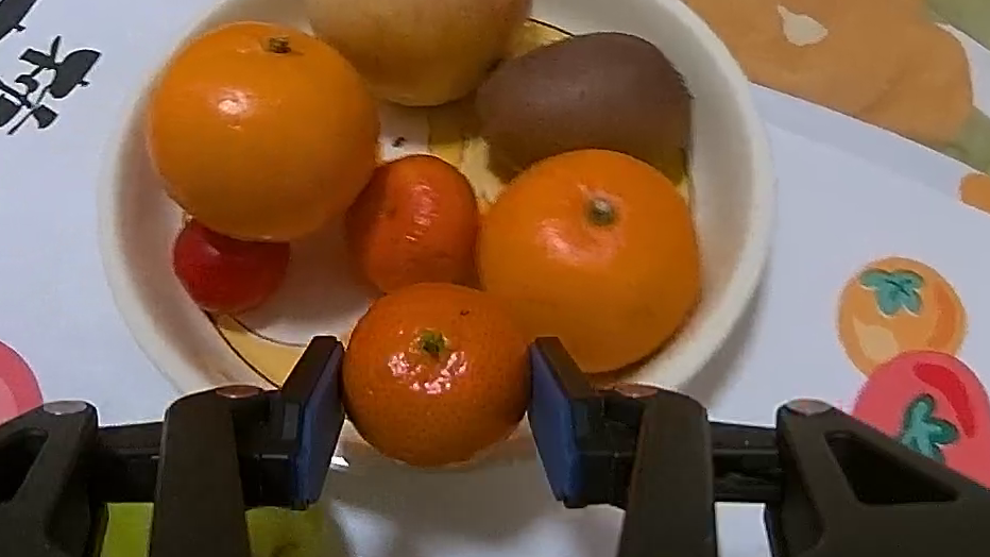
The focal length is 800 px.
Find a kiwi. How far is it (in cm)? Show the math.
Position in the image: (586, 113)
Opposite edges: (474, 105), (690, 107)
Size in pixels = √((690 - 474)² + (107 - 105)²) = 216 px
True size ≈ 6.5 cm
Distance = focal length × true size / size in pixels = 800 × 6.5 / 216 = 24.1 cm
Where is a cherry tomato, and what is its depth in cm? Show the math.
Position in the image: (227, 267)
Opposite edges: (172, 259), (280, 286)
Size in pixels = √((280 - 172)² + (286 - 259)²) = 111 px
True size ≈ 3.1 cm
Distance = focal length × true size / size in pixels = 800 × 3.1 / 111 = 22.3 cm
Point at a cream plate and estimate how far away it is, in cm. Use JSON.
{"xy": [748, 153], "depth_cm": 21.7}
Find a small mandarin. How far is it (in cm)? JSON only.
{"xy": [413, 224], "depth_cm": 20.8}
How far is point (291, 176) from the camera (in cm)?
18.8
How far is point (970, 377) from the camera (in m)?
0.20
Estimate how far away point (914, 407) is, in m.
0.20
